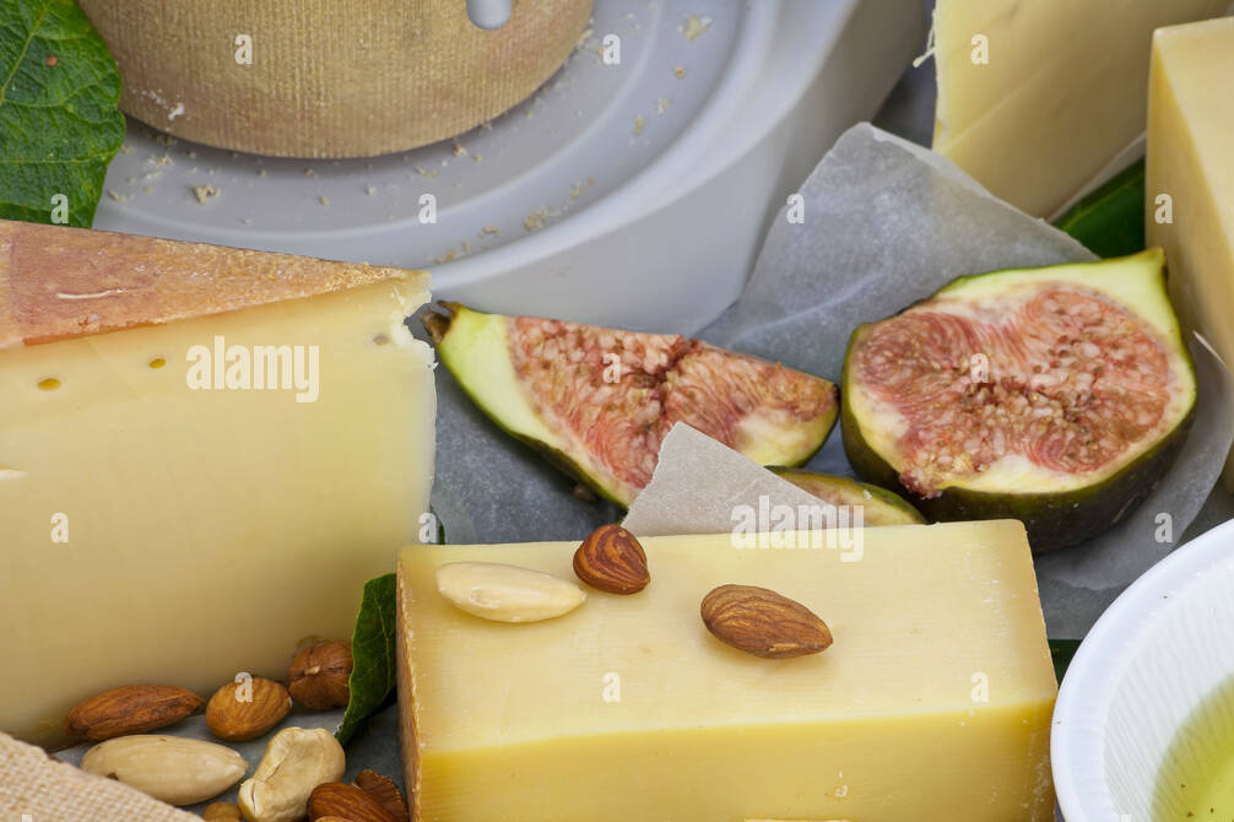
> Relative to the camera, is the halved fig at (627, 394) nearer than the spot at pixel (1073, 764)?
no
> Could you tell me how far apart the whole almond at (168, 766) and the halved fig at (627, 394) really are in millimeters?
~112 mm
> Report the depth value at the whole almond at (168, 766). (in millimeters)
~449 mm
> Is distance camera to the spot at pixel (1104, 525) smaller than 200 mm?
no
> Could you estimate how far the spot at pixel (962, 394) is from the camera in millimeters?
~493 mm
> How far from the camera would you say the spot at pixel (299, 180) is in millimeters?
~511 mm
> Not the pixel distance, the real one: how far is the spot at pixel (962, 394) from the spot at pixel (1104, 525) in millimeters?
~35 mm
